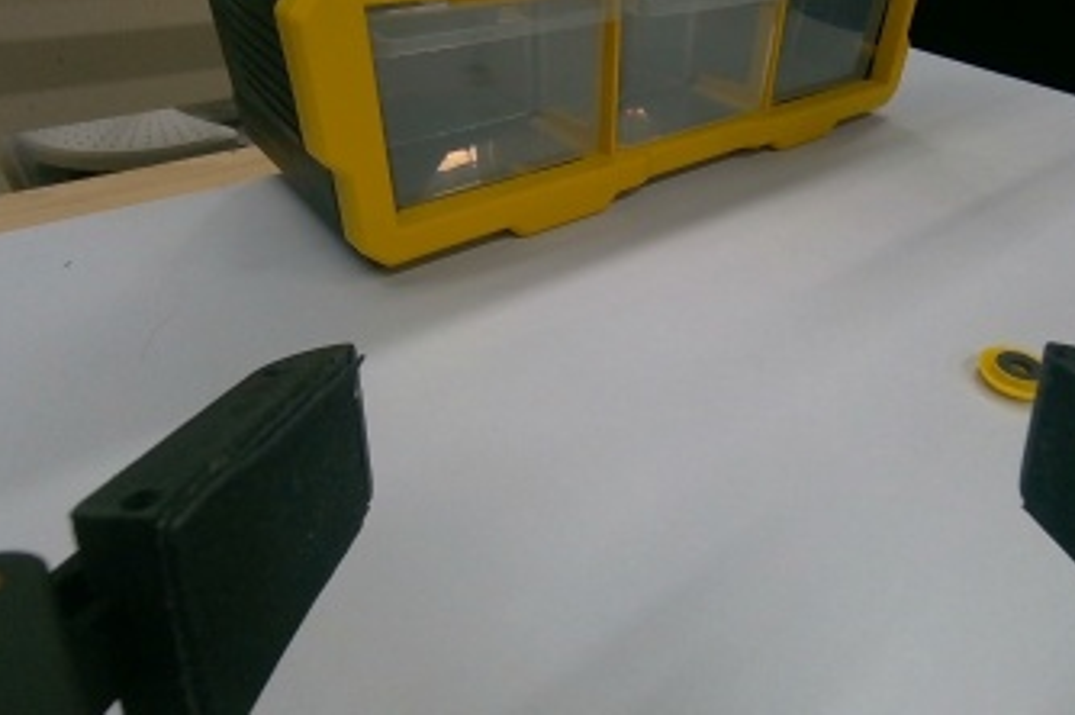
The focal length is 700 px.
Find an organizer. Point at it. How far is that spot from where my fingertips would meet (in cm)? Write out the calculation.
Where the fingertips would meet: at (679, 374), depth ≈ 11.4 cm
Organizer: at (484, 78), depth ≈ 29.4 cm
Ahead = object depth - fingertip depth = 29.4 - 11.4 = 18.0 cm
Right of the fingertips ≈ -6.7 cm
Down from the fingertips ≈ -11.2 cm
Distance = sqrt(ahead^2 + right^2 + down^2) = sqrt(18.0^2 + (-6.7)^2 + (-11.2)^2) = 22.2 cm
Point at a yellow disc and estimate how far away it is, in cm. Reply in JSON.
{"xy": [1009, 368], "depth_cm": 26.5}
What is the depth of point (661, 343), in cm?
27.6
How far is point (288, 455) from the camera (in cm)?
6.9
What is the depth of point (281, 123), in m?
0.302
